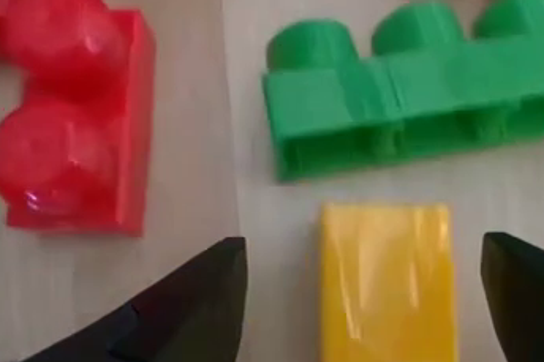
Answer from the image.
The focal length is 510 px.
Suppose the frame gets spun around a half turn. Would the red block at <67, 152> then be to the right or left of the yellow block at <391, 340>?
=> right
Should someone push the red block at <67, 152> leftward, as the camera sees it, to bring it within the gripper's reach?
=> no
